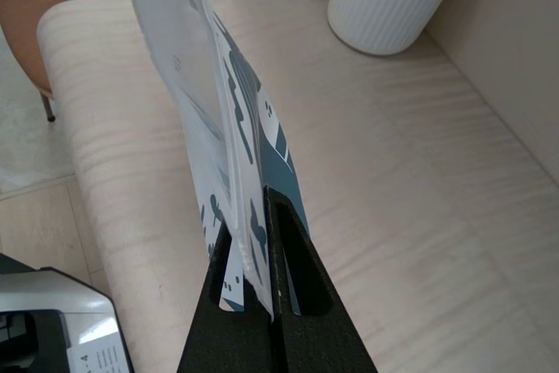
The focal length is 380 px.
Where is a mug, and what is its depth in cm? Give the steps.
Location: (377, 23)
Edges: (331, 27), (424, 27)
Span in the image = 424 − 331 = 93 px
Physical span ≈ 8.1 cm
Depth = focal length × physical span ÷ span in the image = 380 × 8.1 ÷ 93 = 33.1 cm
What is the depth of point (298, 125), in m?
0.312
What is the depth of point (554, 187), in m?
0.307
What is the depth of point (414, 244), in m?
0.272
